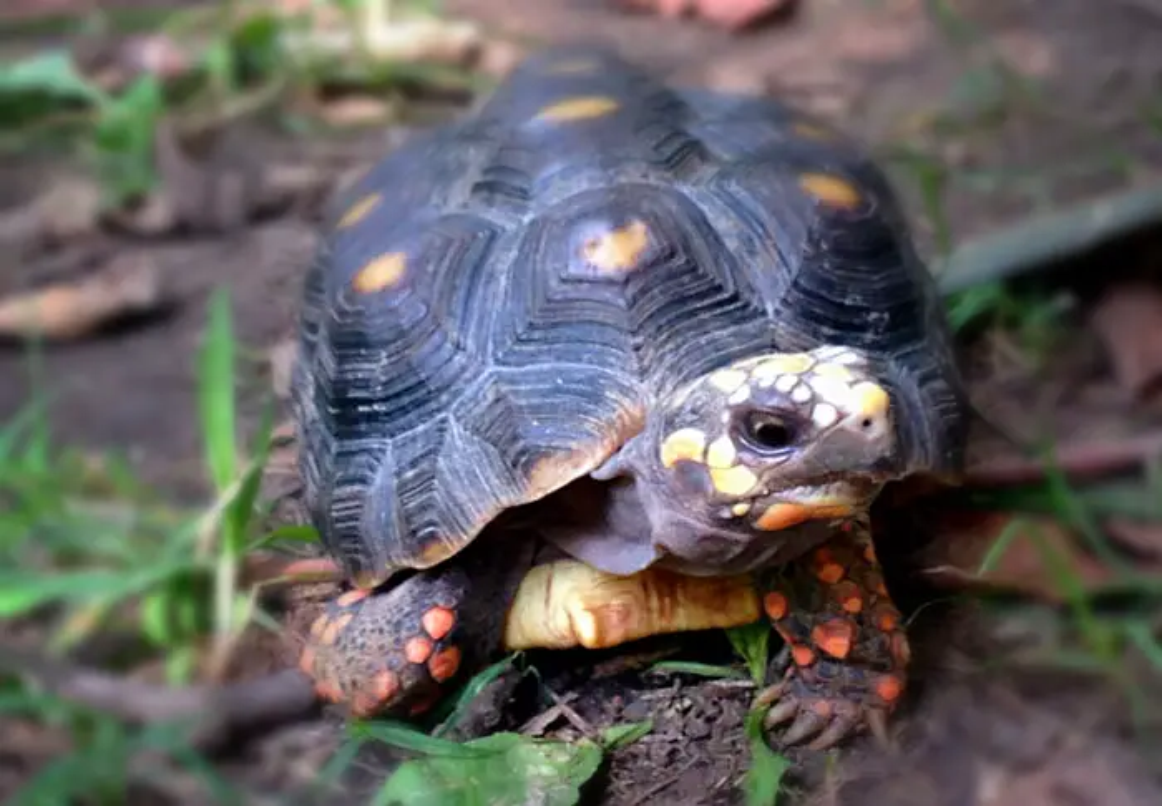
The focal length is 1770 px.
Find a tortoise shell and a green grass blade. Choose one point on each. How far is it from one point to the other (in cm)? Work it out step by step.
Tortoise shell: pixel (586, 297), depth ≈ 43.9 cm
Green grass blade: pixel (218, 392), depth ≈ 56.3 cm
Gap in the image plane ≈ 11.9 cm
Depth gap = 56.3 − 43.9 = 12.4 cm
Total distance = √(gap in the image plane² + depth gap²) = √(11.9² + 12.4²) = 17.2 cm
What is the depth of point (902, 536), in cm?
46.8
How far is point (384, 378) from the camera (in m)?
0.460
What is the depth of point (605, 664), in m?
0.433
